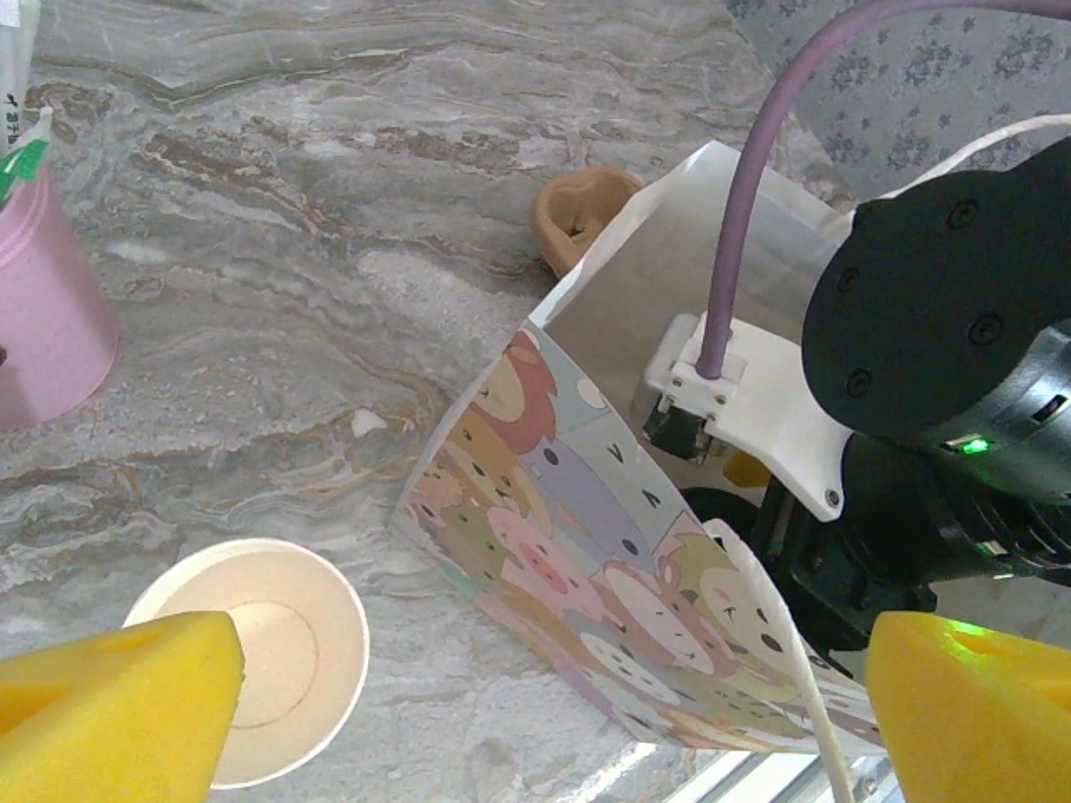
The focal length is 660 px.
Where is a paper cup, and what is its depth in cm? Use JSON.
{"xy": [295, 611], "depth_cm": 34.6}
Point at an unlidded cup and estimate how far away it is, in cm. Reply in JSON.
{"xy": [57, 318], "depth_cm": 30.8}
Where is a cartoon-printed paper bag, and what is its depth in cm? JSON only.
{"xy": [633, 593], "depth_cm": 24.0}
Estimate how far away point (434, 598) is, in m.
0.398
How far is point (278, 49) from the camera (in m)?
0.511
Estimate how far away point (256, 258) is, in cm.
44.0
